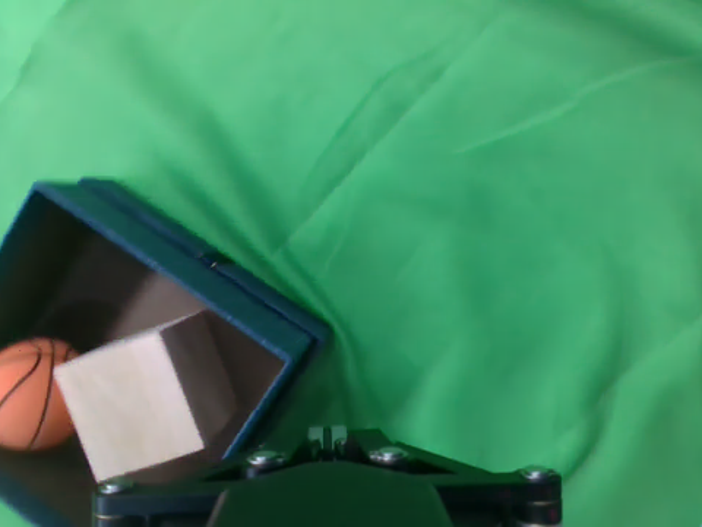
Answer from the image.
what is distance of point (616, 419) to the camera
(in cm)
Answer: 35.1
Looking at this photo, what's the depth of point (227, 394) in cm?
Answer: 36.1
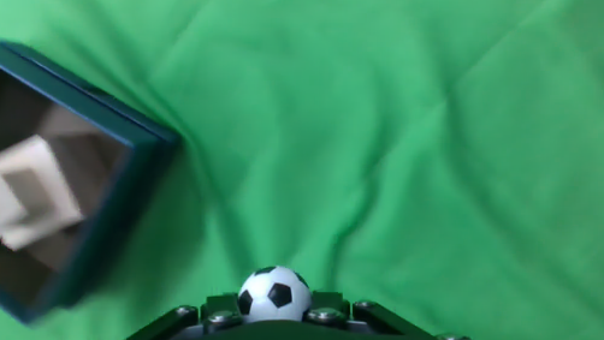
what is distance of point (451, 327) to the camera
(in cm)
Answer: 40.4
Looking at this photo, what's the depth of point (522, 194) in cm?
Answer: 38.8
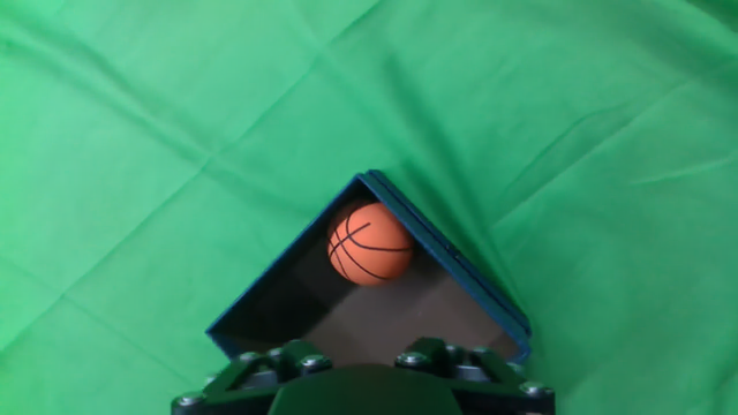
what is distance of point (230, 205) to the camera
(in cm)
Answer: 41.5
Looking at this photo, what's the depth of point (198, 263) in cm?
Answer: 42.3
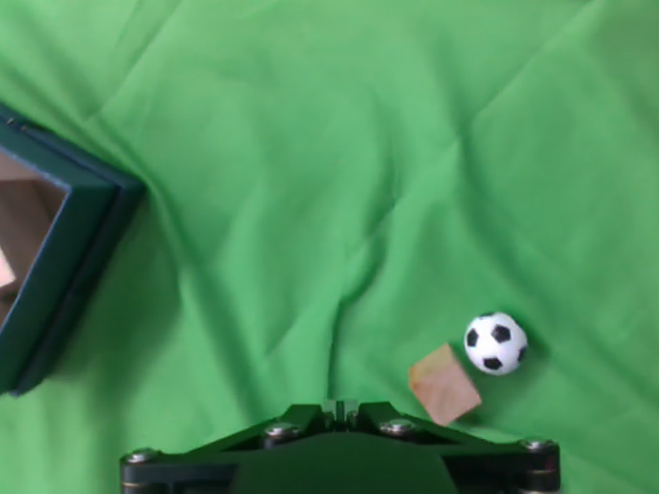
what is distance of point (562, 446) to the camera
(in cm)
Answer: 37.4
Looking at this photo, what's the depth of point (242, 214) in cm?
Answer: 38.6
